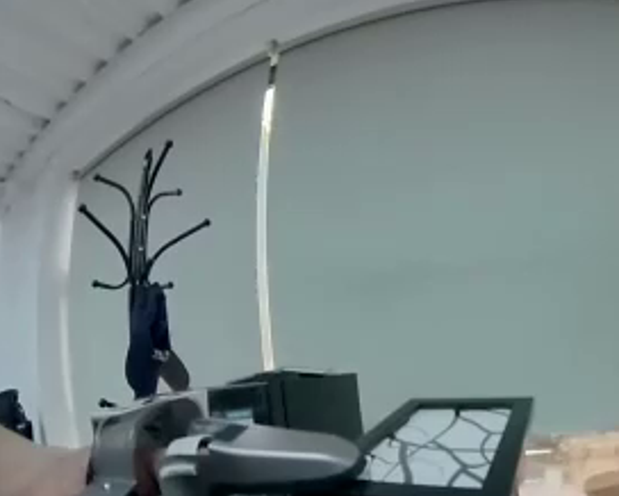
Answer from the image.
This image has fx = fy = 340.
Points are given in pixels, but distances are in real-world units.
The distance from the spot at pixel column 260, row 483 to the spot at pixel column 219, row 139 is 174.0 cm.
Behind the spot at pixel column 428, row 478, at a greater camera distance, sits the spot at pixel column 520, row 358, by 68.9 cm.
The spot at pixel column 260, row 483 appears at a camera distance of 14.5 cm.
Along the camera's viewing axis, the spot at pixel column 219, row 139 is 173.5 cm out.
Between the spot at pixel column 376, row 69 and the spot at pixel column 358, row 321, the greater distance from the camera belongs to the spot at pixel column 376, row 69.
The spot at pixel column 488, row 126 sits 109.3 cm from the camera.
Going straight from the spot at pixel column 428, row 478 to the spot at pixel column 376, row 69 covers 152.2 cm.
